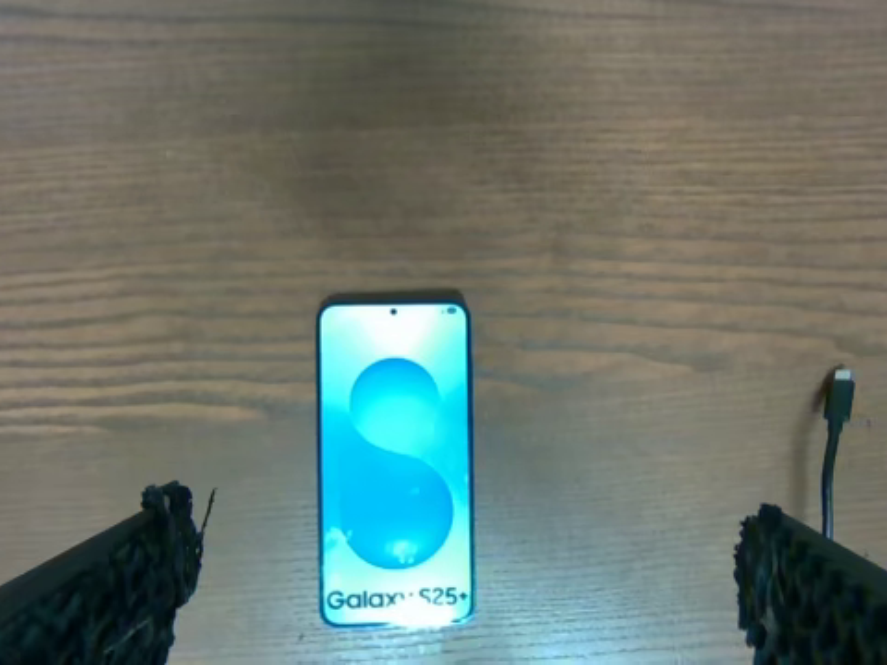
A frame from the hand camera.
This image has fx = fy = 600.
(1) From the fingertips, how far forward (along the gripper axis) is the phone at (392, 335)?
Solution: 19.1 centimetres
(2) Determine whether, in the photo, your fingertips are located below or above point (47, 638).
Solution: above
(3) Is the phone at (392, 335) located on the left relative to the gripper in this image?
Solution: yes
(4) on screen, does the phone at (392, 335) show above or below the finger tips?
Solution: above
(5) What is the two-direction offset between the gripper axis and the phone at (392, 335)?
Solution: left 3.7 centimetres, then down 5.7 centimetres
